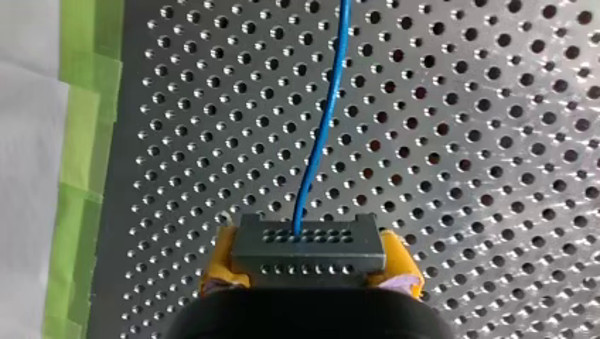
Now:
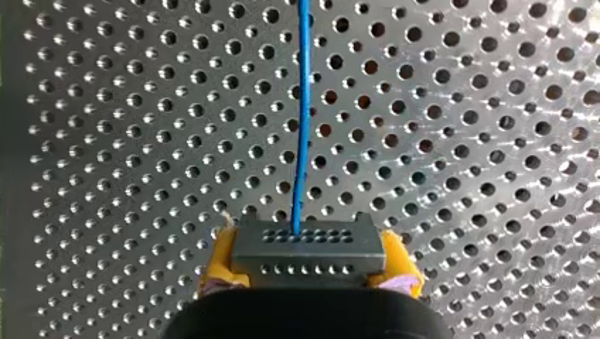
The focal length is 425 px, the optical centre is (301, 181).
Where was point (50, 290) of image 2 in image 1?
[116, 271]
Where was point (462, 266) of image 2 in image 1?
[490, 275]
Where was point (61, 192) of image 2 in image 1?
[136, 185]
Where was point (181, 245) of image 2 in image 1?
hidden
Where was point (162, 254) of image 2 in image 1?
hidden
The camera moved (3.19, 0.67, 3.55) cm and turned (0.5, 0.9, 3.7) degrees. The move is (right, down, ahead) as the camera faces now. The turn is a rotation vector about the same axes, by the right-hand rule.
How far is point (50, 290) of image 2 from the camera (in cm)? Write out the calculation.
Same point in image 1: (116, 271)
Lens distortion: small
Without the rotation = (116, 271) rotated by (-0.5, -0.9, -3.7) degrees = (114, 288)
Parallax in x = 114 − 50 = 64 px
Pixels from centre = 114 − 301 = -187 px
Depth = (focal length × move right − pixels from centre × move ahead) ÷ parallax = (425 × 3.19 − (-187) × 3.55) ÷ 64 = (1355.75 − (-663.85)) ÷ 64 = 2019.6 ÷ 64 = 31.6 cm
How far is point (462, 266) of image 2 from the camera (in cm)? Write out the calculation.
Same point in image 1: (490, 275)
Lens distortion: small
Without the rotation = (490, 275) rotated by (-0.5, -0.9, -3.7) degrees = (488, 266)
Parallax in x = 488 − 462 = 26 px
Pixels from centre = 488 − 301 = 187 px
Depth = (focal length × move right − pixels from centre × move ahead) ÷ parallax = (425 × 3.19 − 187 × 3.55) ÷ 26 = (1355.75 − 663.85) ÷ 26 = 691.9 ÷ 26 = 26.6 cm
